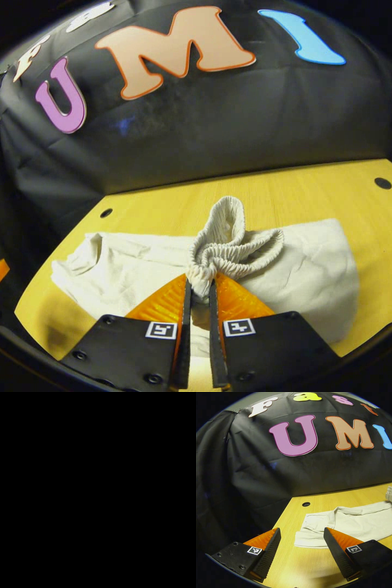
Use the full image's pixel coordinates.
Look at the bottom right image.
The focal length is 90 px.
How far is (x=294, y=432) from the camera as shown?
1.411ft

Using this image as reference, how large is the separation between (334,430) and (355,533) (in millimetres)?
612

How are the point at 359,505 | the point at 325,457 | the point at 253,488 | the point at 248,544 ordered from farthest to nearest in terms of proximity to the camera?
the point at 253,488 → the point at 325,457 → the point at 359,505 → the point at 248,544

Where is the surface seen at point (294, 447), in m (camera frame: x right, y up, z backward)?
(-0.003, 0.301, -0.480)

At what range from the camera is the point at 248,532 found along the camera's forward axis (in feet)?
2.077

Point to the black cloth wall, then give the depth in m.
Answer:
(318, 470), 0.525 m

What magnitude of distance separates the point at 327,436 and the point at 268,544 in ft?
1.931

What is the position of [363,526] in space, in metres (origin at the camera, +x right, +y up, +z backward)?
(0.256, -0.154, -0.219)

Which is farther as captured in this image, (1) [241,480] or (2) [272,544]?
(1) [241,480]

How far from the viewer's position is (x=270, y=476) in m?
0.596

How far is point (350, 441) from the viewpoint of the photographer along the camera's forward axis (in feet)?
1.253

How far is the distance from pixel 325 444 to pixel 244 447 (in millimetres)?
559

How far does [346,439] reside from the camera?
381 millimetres

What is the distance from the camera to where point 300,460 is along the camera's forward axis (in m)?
0.514

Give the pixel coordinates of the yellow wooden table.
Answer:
(291, 560)

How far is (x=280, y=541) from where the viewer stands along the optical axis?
295 millimetres

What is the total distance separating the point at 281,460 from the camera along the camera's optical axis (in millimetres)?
536

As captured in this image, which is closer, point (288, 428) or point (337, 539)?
point (337, 539)

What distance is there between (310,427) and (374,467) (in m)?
0.534
